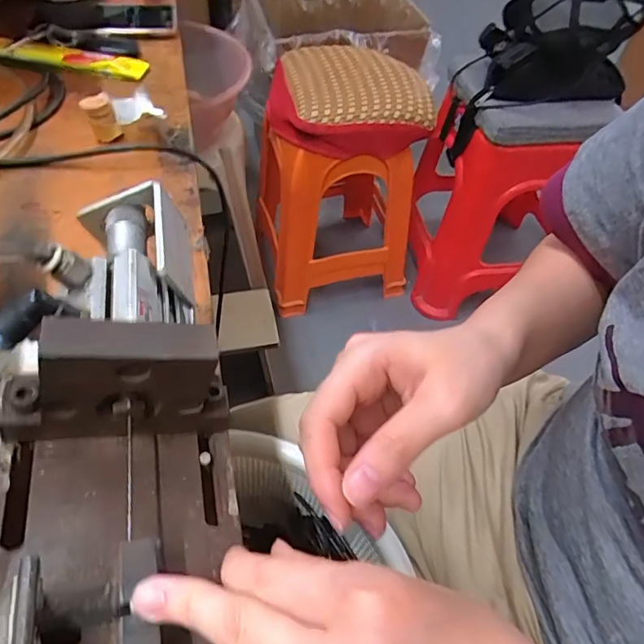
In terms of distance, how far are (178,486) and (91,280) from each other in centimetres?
10.8

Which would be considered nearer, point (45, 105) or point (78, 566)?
point (78, 566)

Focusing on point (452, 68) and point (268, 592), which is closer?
point (268, 592)

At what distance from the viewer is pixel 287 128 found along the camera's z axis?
97.1 centimetres

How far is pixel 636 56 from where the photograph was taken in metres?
0.956

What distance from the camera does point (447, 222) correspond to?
113.9 cm

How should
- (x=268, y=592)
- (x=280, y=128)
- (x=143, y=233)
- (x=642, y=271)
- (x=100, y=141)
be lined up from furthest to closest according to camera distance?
(x=280, y=128), (x=100, y=141), (x=143, y=233), (x=642, y=271), (x=268, y=592)

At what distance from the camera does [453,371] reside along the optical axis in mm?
225

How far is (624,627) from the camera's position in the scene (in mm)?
272

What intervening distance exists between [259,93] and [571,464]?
1275mm

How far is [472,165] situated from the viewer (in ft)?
3.409

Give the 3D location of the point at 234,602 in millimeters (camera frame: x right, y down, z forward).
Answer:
(-29, 94, 169)

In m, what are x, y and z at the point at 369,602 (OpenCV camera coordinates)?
(0.013, 0.078, 0.141)

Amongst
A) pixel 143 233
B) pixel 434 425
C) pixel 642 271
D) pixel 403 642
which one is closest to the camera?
pixel 403 642

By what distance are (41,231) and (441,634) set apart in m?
0.400

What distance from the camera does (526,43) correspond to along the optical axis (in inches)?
38.45

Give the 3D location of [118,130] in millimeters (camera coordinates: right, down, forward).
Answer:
(-186, -175, 461)

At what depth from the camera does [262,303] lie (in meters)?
1.065

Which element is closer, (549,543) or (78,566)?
(78,566)

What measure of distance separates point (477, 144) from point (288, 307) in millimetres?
564

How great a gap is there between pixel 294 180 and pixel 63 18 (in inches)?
18.60

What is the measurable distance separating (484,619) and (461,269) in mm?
1102

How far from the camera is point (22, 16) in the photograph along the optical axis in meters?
0.595
